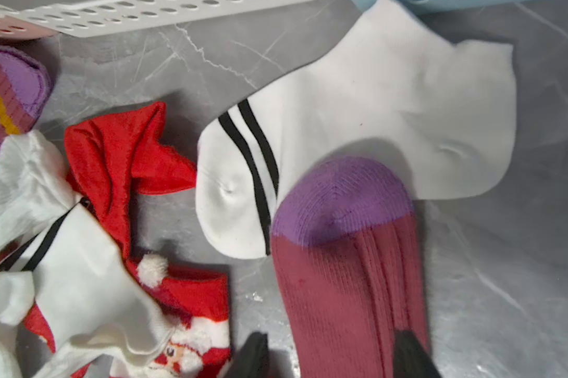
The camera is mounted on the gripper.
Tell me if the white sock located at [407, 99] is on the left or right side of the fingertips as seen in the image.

right

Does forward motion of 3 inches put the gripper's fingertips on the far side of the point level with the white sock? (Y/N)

N

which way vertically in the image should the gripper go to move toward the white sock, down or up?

up

